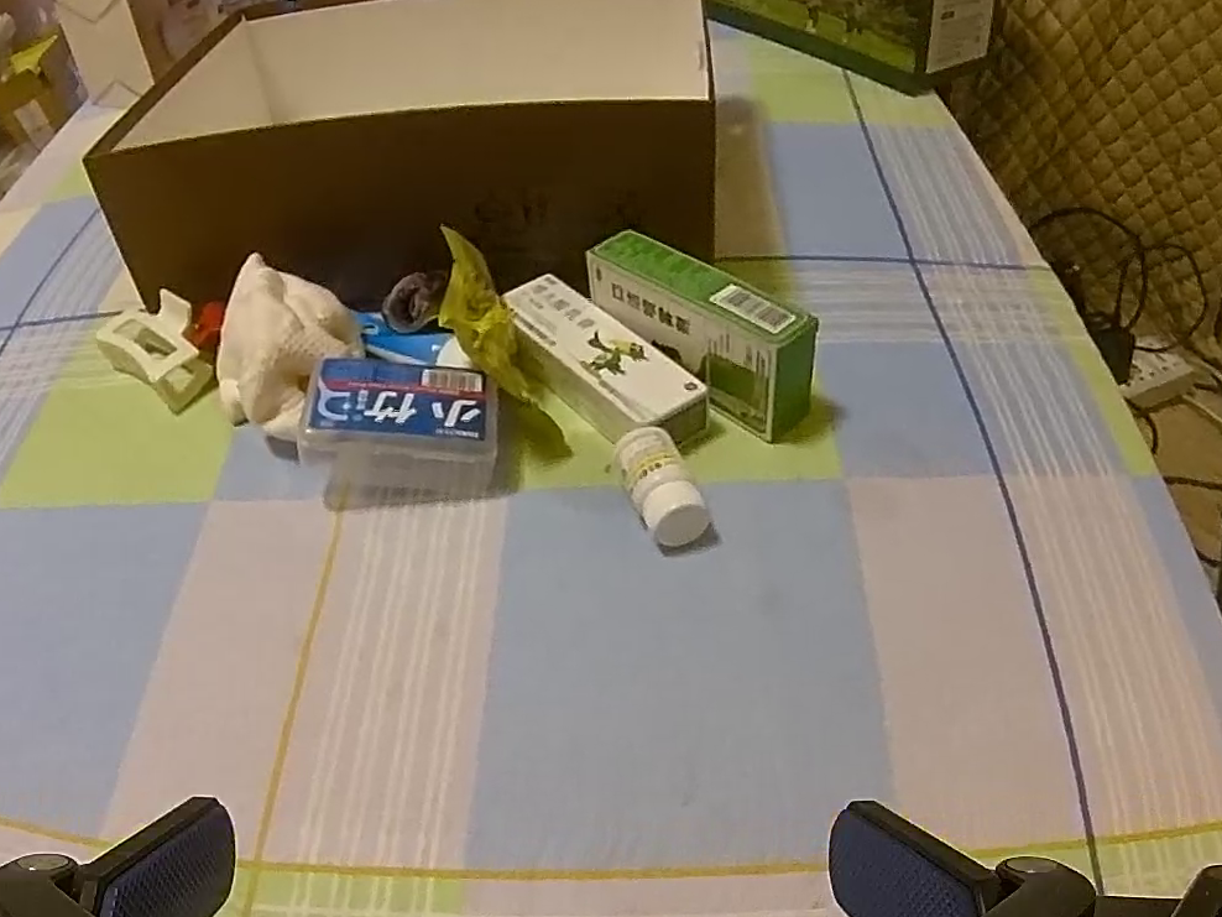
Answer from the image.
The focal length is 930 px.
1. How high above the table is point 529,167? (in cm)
8.4 centimetres.
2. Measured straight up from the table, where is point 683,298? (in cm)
5.1 centimetres.
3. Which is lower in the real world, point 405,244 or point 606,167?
Point 405,244.
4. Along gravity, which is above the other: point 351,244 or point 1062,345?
Point 351,244.
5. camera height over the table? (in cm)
29.8 centimetres.
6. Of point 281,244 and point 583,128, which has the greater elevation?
Point 583,128.
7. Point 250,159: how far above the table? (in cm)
10.2 centimetres.
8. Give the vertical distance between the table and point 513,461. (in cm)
0.0 centimetres.
